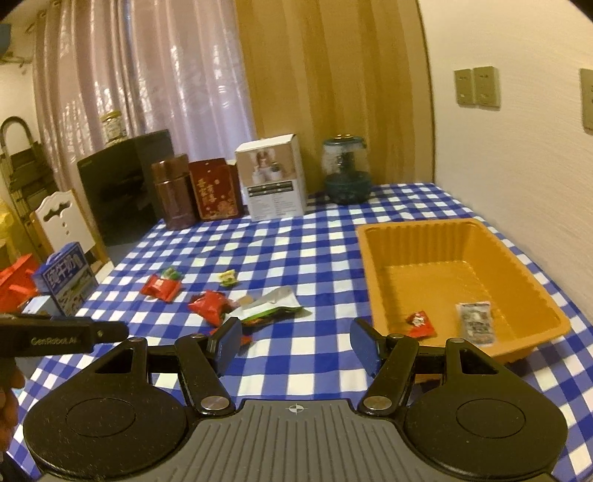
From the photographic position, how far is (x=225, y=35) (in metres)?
1.165

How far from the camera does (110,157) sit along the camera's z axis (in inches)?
30.70

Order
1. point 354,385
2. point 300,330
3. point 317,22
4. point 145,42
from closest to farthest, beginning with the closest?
point 354,385 < point 300,330 < point 317,22 < point 145,42

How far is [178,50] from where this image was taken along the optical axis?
3.933ft

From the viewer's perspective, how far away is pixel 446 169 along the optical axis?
66.5 centimetres

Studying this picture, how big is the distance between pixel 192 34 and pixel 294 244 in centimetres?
154.6

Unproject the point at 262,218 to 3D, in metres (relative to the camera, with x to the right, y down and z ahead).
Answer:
(-0.080, -0.092, 0.676)

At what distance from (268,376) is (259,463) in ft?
0.866

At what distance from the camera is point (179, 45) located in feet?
3.870

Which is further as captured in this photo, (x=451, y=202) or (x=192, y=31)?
(x=192, y=31)

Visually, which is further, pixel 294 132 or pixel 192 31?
pixel 192 31

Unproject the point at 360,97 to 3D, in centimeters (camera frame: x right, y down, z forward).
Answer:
(17.5, -42.5, 64.4)

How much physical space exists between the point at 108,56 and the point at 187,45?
0.584 metres

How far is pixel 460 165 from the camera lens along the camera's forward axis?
1.903ft

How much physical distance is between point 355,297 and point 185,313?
25.9 cm

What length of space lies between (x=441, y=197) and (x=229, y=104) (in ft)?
4.161

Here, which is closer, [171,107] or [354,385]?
[354,385]

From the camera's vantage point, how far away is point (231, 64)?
4.104 ft

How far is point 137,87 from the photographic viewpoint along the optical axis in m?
1.277

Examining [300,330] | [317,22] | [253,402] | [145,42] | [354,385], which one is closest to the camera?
[253,402]

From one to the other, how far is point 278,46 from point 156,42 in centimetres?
125.3

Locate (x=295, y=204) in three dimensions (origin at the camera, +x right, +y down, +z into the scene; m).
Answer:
(0.000, -0.122, 0.649)

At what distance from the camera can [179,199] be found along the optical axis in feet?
2.223
